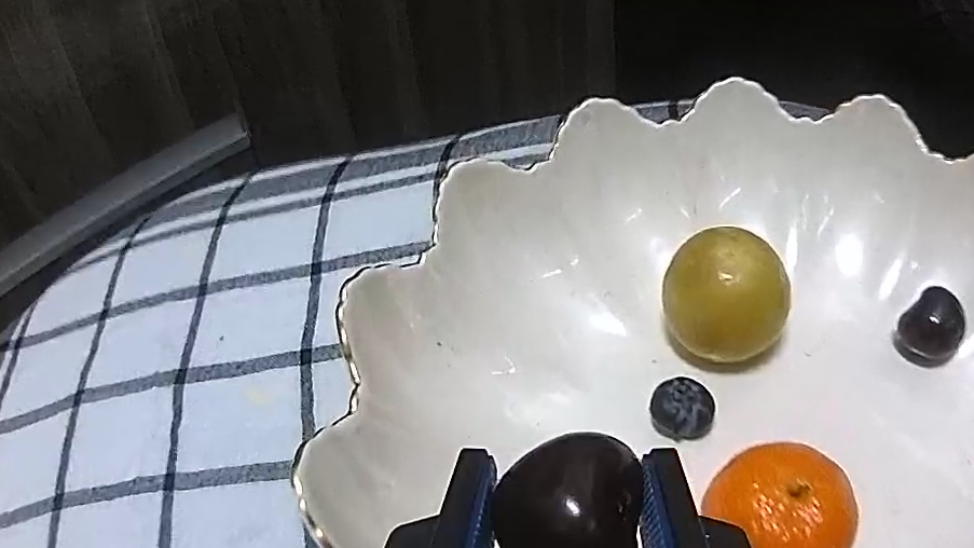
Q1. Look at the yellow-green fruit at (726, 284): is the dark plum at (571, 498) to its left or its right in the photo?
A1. left

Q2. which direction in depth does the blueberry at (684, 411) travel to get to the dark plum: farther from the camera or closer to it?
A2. closer

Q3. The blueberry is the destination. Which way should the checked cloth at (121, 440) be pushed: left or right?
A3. right

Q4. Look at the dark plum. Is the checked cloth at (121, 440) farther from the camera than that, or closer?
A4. farther

